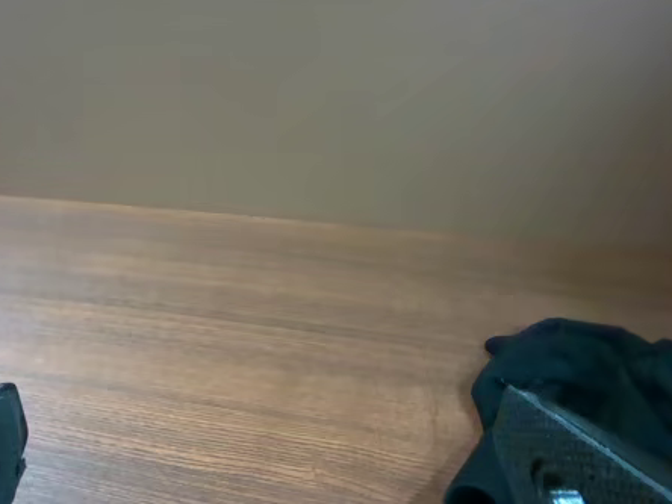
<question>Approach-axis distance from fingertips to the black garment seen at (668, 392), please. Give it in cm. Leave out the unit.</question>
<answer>14.8</answer>
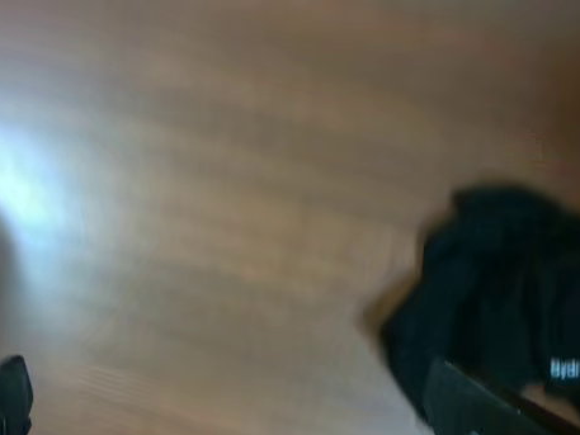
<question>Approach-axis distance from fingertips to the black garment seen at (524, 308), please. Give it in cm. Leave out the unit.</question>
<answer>25.5</answer>
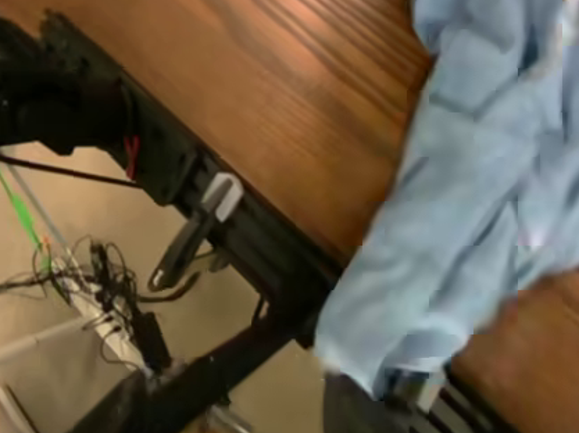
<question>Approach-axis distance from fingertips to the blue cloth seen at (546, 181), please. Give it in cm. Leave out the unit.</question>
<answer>18.8</answer>
